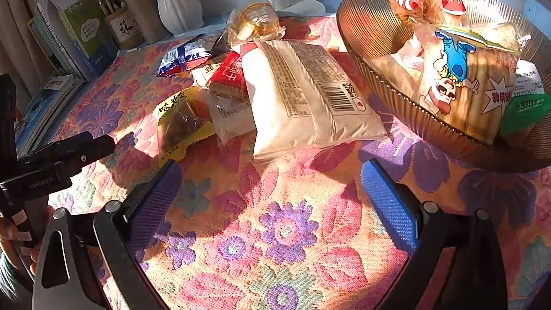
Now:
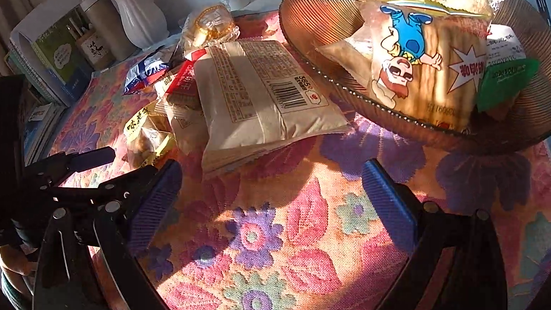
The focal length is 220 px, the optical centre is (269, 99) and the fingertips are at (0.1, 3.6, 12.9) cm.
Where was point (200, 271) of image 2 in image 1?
[226, 262]
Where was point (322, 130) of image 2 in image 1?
[364, 136]
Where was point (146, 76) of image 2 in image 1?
[185, 61]
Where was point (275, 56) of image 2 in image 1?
[323, 61]
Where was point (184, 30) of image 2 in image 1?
[229, 22]
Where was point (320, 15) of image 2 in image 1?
[366, 28]
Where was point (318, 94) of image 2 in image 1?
[363, 102]
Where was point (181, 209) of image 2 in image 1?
[212, 198]
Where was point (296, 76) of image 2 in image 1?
[344, 83]
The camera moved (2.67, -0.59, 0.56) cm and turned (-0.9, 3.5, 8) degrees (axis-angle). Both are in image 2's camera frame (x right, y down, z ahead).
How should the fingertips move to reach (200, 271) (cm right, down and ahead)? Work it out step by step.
Match in image 1: (226, 262)
Lens distortion: too large to triangulate
Depth ≈ 11.0 cm
Right of the camera ≈ -4.7 cm
Down from the camera ≈ 11.7 cm
From the fingertips = (right, down, depth) - fingertips = (-4.7, 11.7, 11.0) - (0.1, 3.6, 12.9) = (-4.8, 8.1, -1.9) cm
Between the fingers? no
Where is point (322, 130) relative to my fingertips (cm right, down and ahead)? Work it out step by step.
Match in image 1: (364, 136)
Lens distortion: too large to triangulate
Depth ≈ 14.0 cm
Right of the camera = (x - centre x) * depth / focal length = (322 - 269) * 14.0 / 220 = 3.4 cm
Down from the camera = (y - centre y) * depth / focal length = (130 - 99) * 14.0 / 220 = 2.0 cm
From the fingertips = (right, down, depth) - fingertips = (3.4, 2.0, 14.0) - (0.1, 3.6, 12.9) = (3.3, -1.6, 1.1) cm
Between the fingers? maybe
